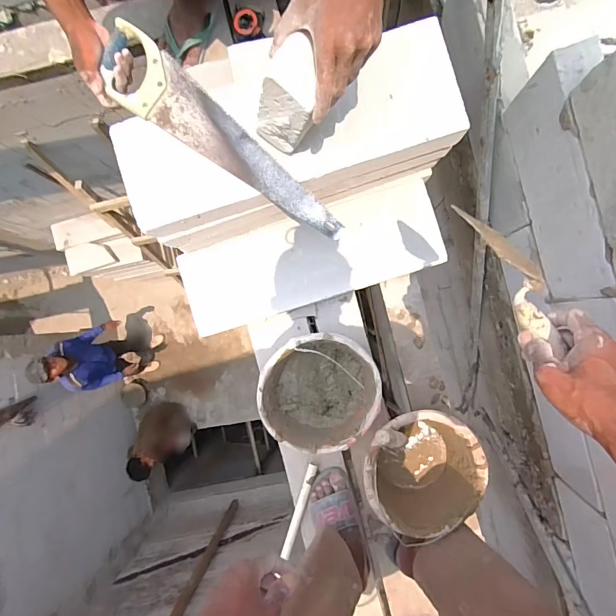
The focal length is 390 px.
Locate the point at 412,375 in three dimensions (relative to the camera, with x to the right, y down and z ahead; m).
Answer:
(0.262, 0.168, 0.984)

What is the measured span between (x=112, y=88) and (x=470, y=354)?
1.291 metres

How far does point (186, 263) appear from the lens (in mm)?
919

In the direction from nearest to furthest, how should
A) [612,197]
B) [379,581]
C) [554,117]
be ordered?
[612,197] < [554,117] < [379,581]

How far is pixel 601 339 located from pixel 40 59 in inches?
58.47

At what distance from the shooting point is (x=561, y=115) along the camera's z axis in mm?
632

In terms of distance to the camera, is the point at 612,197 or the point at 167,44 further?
the point at 167,44

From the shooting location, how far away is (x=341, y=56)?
0.448m

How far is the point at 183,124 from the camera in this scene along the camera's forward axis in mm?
693

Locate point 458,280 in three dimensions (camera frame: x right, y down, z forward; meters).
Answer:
(0.563, -0.102, 1.468)

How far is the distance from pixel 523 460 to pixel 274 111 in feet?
3.969

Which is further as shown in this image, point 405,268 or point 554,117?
point 405,268

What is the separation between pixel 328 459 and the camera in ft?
3.255

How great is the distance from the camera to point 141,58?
72.5 centimetres

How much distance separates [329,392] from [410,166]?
1.778ft

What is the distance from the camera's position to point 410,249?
0.904 metres

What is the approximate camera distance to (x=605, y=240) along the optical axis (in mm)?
604

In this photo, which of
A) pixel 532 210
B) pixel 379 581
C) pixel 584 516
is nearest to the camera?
pixel 532 210

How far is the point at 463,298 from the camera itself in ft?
4.763

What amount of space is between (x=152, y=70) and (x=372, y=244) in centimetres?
54.7

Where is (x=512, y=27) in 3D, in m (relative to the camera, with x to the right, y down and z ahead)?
(0.424, -0.581, 0.815)

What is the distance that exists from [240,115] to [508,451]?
1.241 metres

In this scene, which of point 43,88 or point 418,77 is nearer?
point 418,77
